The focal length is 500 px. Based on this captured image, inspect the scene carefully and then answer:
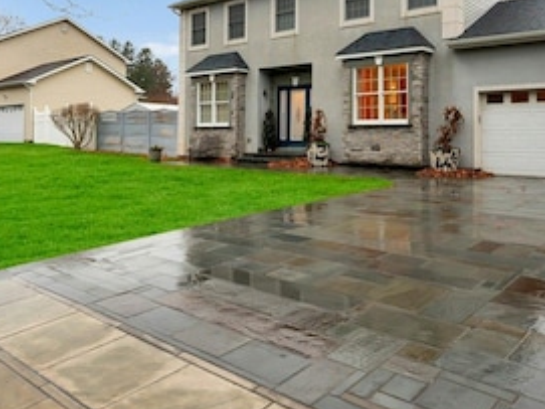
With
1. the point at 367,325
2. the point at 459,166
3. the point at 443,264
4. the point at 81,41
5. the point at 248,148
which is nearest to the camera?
the point at 367,325

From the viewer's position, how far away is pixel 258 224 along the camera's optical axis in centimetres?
643

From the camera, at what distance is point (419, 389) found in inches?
101

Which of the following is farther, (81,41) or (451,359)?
(81,41)

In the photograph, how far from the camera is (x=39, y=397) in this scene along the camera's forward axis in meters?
2.65

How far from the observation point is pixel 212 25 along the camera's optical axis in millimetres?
16617

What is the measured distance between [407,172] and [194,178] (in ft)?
16.8

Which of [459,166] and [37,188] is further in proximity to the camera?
[459,166]

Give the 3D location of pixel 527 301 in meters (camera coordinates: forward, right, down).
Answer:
(3.65, 1.84, 0.65)

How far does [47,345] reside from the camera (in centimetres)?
323

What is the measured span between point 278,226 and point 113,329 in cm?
309

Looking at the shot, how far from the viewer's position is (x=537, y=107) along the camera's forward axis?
11.0 metres

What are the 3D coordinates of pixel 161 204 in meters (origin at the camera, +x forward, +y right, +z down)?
(7.99, -1.69, -0.08)

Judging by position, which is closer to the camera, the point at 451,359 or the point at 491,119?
the point at 451,359

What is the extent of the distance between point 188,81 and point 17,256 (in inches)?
509

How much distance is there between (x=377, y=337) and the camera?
3156mm

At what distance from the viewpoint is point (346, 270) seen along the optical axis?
14.6 feet

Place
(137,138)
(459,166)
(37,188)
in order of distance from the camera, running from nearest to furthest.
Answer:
(37,188), (459,166), (137,138)

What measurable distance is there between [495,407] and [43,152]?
1992 centimetres

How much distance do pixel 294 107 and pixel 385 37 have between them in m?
3.97

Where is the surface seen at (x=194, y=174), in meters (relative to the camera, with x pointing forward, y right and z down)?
(12.10, -1.83, -0.83)

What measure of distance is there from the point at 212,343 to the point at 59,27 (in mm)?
31223

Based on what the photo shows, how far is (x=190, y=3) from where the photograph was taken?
16.8 meters
